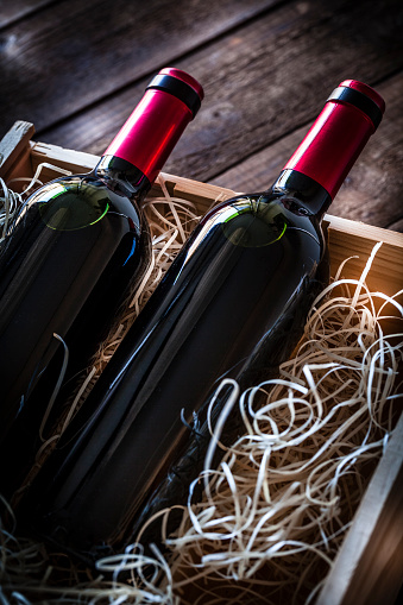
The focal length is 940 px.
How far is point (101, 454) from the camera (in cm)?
48.9
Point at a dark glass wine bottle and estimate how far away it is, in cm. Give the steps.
Position in the image: (200, 341)
Edge pixels: (61, 544), (375, 92)
Span in the image = √((375 − 61)² + (544 − 92)²) = 550 px
True span ≈ 29.2 cm
Depth = focal length × true span / span in the image = 940 × 29.2 / 550 = 49.9 cm
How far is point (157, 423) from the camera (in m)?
0.49
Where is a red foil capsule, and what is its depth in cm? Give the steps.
Position in the image: (339, 134)
Edge pixels: (312, 177), (369, 87)
Span in the image = √((369 − 312)² + (177 − 87)²) = 107 px
True span ≈ 5.9 cm
Depth = focal length × true span / span in the image = 940 × 5.9 / 107 = 51.8 cm
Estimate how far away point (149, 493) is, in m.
0.49
